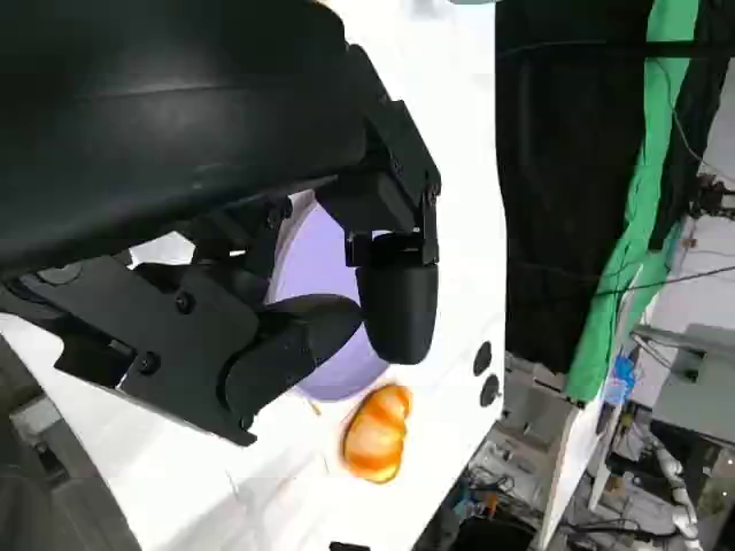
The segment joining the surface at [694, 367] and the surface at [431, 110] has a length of 132 cm.
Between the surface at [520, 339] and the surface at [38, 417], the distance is 101 cm.
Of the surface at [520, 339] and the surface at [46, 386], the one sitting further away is the surface at [520, 339].
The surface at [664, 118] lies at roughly 75 cm from the camera.
